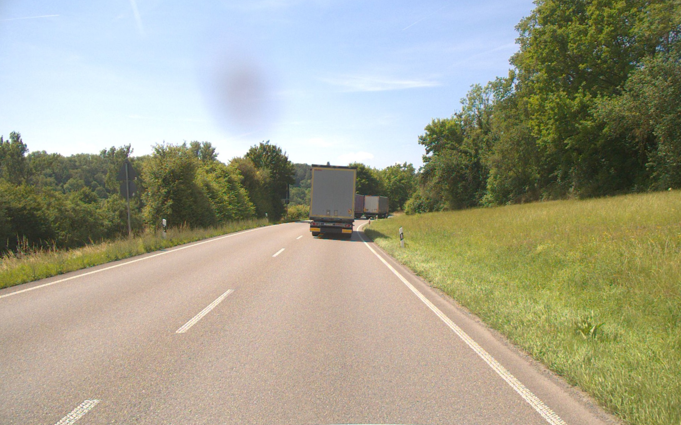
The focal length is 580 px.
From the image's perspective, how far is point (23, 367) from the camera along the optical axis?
5.62 m

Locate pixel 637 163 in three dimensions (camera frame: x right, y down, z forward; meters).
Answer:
(21.01, -3.32, 40.87)

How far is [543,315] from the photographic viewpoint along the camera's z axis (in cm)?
774

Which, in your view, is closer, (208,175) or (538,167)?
(208,175)

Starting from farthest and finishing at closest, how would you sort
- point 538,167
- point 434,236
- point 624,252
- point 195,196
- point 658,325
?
point 538,167, point 195,196, point 434,236, point 624,252, point 658,325

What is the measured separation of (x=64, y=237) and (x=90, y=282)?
5488 cm

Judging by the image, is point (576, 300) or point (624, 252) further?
point (624, 252)

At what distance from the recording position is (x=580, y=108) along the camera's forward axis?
41.8m

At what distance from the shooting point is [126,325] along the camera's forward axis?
7.79m

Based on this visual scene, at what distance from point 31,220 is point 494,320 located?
56514 mm

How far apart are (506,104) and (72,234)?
1915 inches

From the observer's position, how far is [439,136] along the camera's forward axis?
7816 centimetres

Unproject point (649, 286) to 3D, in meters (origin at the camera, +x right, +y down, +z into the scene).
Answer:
(5.25, 1.21, 9.84)

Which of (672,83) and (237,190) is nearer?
(672,83)

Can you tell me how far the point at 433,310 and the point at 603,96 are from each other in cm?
3545

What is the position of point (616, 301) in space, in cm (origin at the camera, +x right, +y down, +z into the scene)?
(464, 143, 972)

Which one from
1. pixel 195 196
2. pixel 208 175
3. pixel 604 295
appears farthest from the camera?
pixel 208 175

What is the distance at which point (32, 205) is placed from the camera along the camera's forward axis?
55425 millimetres

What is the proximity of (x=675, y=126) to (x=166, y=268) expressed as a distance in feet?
96.3

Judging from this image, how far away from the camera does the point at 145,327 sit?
7622mm

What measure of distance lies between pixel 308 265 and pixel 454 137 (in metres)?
66.0

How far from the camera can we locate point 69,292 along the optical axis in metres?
10.5

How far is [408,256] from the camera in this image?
18416 millimetres
